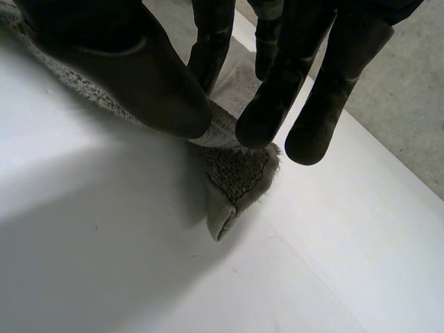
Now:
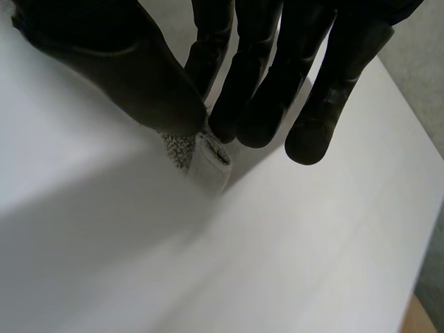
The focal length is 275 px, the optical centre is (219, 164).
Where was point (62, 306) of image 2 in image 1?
out of view
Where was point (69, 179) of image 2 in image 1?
out of view
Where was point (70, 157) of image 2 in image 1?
out of view
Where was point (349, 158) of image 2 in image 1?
[424, 263]
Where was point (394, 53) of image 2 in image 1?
[384, 126]
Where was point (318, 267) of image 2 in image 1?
out of view
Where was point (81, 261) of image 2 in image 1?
out of view
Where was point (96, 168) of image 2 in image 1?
out of view
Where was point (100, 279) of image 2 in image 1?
out of view
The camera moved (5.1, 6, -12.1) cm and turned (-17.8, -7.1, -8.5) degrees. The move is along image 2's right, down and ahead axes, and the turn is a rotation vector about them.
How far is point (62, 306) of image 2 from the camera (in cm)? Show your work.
Same point in image 1: out of view, so can't triangulate
Estimated depth ≈ 17.0 cm
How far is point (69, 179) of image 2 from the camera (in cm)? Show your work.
Same point in image 1: out of view, so can't triangulate
Estimated depth ≈ 19.0 cm
